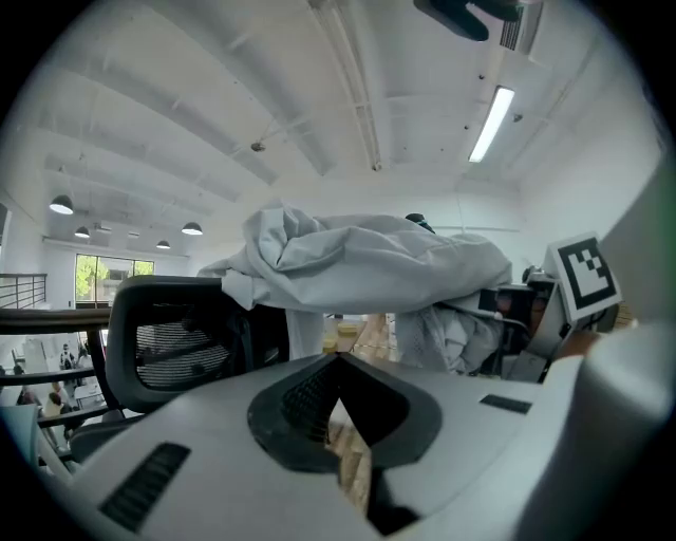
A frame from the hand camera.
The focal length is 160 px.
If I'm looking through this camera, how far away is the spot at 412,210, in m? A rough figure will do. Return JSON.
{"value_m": 2.66}
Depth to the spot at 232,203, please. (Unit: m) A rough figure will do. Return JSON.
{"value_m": 4.34}
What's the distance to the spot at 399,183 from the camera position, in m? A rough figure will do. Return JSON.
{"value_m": 2.72}
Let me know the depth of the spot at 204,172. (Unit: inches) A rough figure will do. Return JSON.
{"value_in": 112}
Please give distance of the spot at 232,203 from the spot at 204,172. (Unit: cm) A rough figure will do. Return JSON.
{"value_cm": 151}
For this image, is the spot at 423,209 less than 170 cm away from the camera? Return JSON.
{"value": false}
